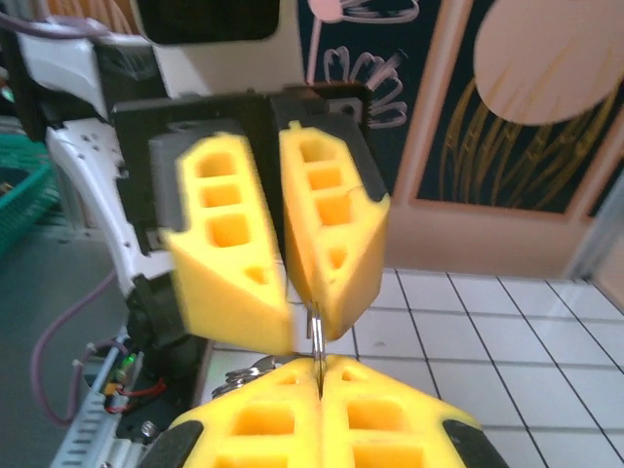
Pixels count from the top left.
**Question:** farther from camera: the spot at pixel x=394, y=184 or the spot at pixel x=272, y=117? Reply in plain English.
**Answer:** The spot at pixel x=394, y=184 is farther.

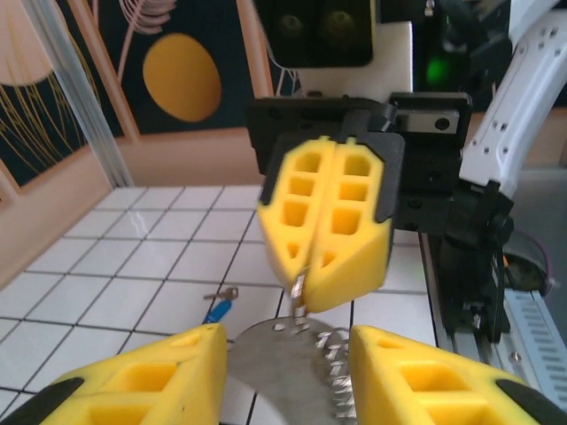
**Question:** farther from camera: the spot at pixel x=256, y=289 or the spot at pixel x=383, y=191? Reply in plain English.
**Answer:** The spot at pixel x=256, y=289 is farther.

